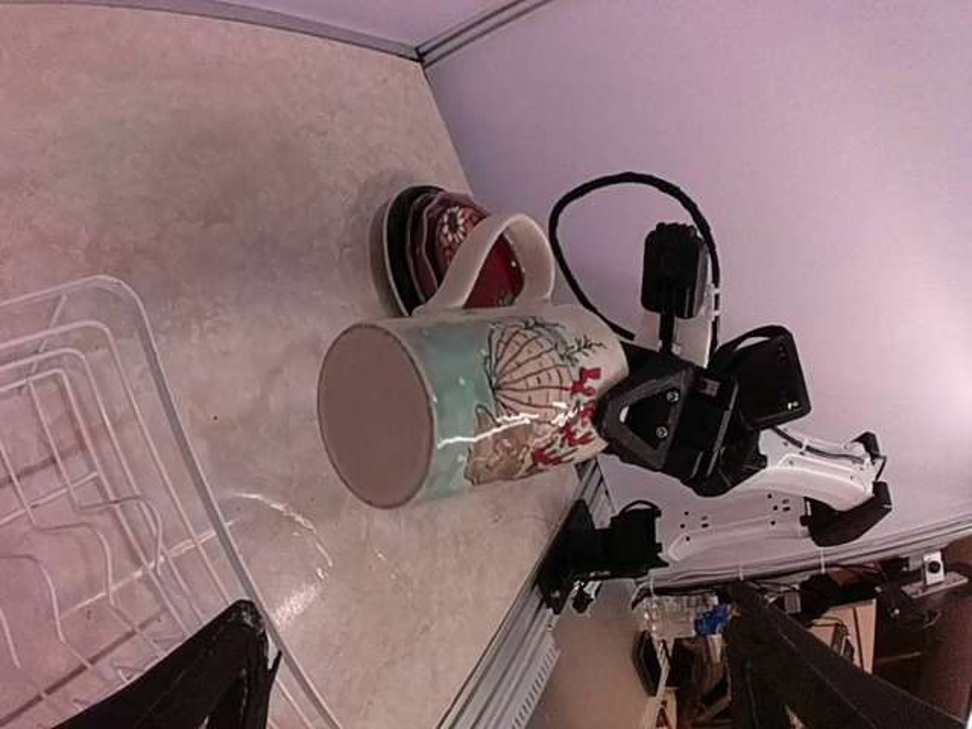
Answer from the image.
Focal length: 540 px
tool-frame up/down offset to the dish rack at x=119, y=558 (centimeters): down by 13
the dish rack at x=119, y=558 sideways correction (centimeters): left by 22
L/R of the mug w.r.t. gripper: left
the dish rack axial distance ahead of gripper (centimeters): 11
